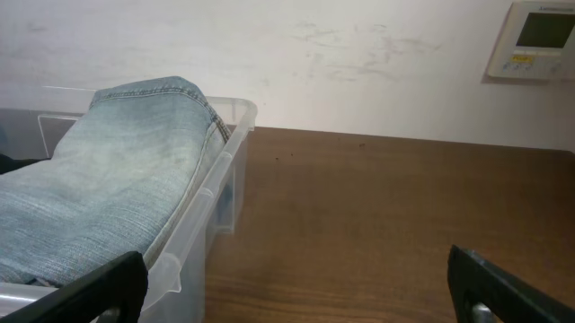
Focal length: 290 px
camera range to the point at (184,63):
58 cm
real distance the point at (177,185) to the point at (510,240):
40 cm
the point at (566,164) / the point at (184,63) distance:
76 cm
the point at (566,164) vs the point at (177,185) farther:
The point at (566,164)
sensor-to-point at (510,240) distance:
36 cm
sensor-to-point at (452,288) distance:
8 cm
